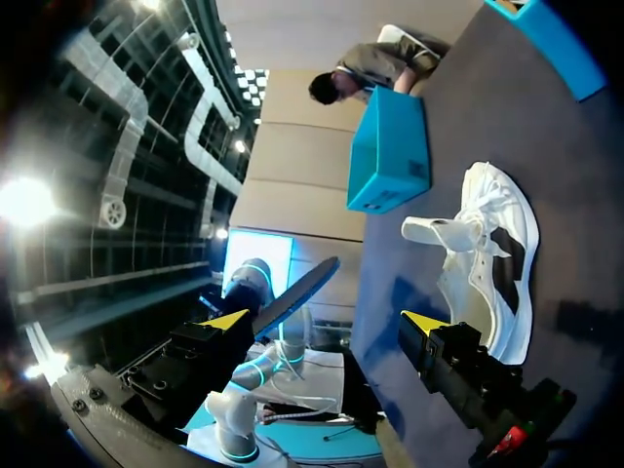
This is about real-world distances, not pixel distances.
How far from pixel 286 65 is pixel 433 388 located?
2182 millimetres

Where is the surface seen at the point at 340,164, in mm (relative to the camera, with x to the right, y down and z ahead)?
(170, -869, 2245)

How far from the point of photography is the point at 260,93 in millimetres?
4356

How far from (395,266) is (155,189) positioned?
4819 mm

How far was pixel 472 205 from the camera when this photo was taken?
0.659 ft

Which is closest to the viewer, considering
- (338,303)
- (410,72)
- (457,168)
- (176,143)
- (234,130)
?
(457,168)

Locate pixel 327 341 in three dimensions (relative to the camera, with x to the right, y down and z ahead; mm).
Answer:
(13, 1130, 2090)

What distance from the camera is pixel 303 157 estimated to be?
222.7 centimetres

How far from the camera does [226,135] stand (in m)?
5.12

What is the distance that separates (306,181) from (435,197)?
6.248 feet

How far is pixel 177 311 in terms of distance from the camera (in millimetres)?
4148

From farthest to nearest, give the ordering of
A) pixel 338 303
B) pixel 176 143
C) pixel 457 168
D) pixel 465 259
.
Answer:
1. pixel 176 143
2. pixel 338 303
3. pixel 457 168
4. pixel 465 259

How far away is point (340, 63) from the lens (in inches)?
34.36

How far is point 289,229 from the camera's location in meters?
2.04

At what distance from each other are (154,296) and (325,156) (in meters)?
4.79

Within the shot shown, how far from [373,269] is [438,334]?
74.5 cm

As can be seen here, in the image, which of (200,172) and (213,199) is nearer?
(200,172)

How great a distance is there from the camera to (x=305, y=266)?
79.89 inches

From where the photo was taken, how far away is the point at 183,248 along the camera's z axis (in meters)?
4.55

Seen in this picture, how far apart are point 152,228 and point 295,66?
14.028 feet

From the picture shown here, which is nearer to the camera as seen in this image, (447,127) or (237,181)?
(447,127)

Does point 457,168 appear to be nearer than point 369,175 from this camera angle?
Yes

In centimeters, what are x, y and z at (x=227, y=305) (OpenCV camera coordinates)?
(-16.5, 11.0, 30.4)
